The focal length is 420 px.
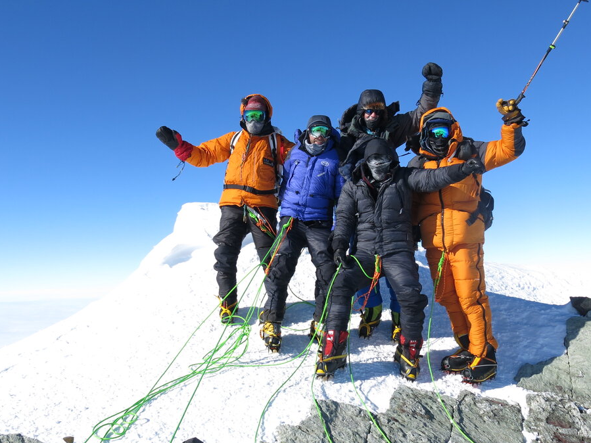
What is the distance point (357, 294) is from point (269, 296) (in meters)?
1.33

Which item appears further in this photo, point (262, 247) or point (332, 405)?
point (262, 247)

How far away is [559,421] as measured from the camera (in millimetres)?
3934

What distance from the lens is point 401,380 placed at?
4309 millimetres

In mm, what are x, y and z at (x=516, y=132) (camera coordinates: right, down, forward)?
(2166, -876, 4250)

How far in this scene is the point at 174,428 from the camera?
3365 millimetres

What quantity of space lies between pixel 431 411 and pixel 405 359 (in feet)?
1.81

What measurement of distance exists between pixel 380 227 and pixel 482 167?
3.62 ft

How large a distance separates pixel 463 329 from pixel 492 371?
1.55 ft

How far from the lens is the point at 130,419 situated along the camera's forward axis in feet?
11.5

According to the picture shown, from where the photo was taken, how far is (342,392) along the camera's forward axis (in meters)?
3.97

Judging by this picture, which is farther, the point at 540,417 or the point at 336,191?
the point at 336,191

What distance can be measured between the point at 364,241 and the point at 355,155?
107 cm

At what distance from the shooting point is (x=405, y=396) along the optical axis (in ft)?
13.2

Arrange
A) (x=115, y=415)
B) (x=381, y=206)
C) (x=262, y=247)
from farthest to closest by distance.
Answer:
(x=262, y=247), (x=381, y=206), (x=115, y=415)

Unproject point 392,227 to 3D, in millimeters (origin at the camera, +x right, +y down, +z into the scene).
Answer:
(978, 62, 4304)

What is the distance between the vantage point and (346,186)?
15.2 ft

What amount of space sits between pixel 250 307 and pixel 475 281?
10.5 ft

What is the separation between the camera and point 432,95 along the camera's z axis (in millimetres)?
5386

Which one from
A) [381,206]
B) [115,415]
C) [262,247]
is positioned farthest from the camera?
[262,247]

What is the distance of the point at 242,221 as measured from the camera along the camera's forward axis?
524 cm

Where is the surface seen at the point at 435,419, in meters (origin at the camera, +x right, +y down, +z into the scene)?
(1.23, 1.74, 3.77)
